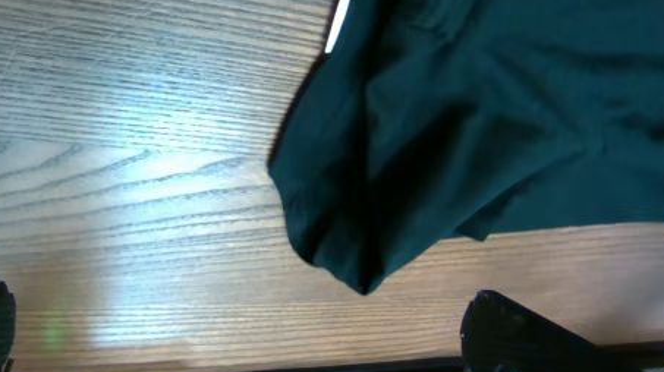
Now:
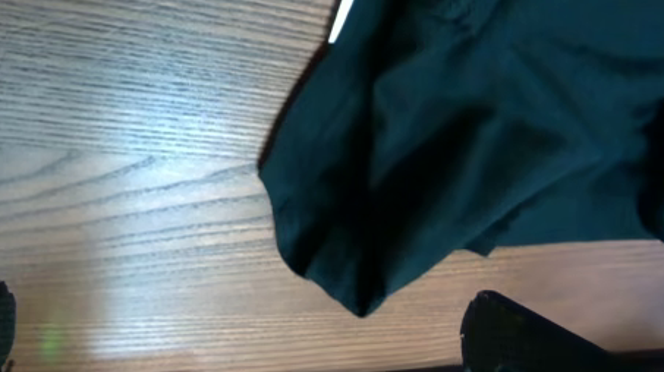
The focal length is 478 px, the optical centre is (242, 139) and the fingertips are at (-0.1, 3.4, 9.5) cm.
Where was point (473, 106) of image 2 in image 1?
[457, 103]
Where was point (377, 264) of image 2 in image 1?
[377, 248]
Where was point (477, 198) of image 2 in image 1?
[465, 186]
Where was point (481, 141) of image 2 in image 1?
[466, 134]
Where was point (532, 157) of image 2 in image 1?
[514, 147]
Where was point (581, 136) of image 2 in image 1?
[559, 127]
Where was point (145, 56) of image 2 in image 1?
[141, 57]
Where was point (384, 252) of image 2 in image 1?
[383, 237]
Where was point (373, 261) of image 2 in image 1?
[373, 245]
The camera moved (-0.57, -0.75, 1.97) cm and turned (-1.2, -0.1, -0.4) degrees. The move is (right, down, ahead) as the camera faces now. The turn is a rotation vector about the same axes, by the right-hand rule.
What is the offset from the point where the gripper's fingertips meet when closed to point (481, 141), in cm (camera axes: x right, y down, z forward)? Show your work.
Match in image 1: (466, 134)
Lens distortion: small
Corrected for the turn = (466, 134) rotated by (1.2, 0.1, 0.4) degrees = (467, 126)
Shift in y = 126 − 141 = -15 px
Pixels from centre = 126 − 139 = -13 px
Depth = (focal length × move down − pixels from centre × move ahead) ÷ shift = (478 × (-0.75) − (-13) × 1.97) ÷ (-15) = (-358.5 − (-25.61)) ÷ (-15) = -332.89 ÷ (-15) = 22.2 cm
Right of the camera = (x − centre x) × depth ÷ focal length = (481 − 242) × 22.2 ÷ 478 = 11.1 cm
Down from the camera = (y − centre y) × depth ÷ focal length = (141 − 139) × 22.2 ÷ 478 = 0.1 cm
From the fingertips = (right, down, depth) − fingertips = (11.1, 0.1, 22.2) − (-0.1, 3.4, 9.5) = (11.2, -3.3, 12.7) cm
Is that point where the fingertips would close? no
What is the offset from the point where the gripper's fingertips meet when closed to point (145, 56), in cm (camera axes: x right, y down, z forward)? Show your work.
Match in image 1: (141, 57)
Lens distortion: small
Corrected for the turn = (141, 57) rotated by (1.2, 0.1, 0.4) degrees = (142, 46)
Shift in y = 46 − 56 = -10 px
Pixels from centre = 46 − 139 = -93 px
Depth = (focal length × move down − pixels from centre × move ahead) ÷ shift = (478 × (-0.75) − (-93) × 1.97) ÷ (-10) = (-358.5 − (-183.21)) ÷ (-10) = -175.29 ÷ (-10) = 17.5 cm
Right of the camera = (x − centre x) × depth ÷ focal length = (145 − 242) × 17.5 ÷ 478 = -3.6 cm
Down from the camera = (y − centre y) × depth ÷ focal length = (56 − 139) × 17.5 ÷ 478 = -3.0 cm
From the fingertips = (right, down, depth) − fingertips = (-3.6, -3.0, 17.5) − (-0.1, 3.4, 9.5) = (-3.5, -6.4, 8.0) cm
Is that point where the fingertips would close? no
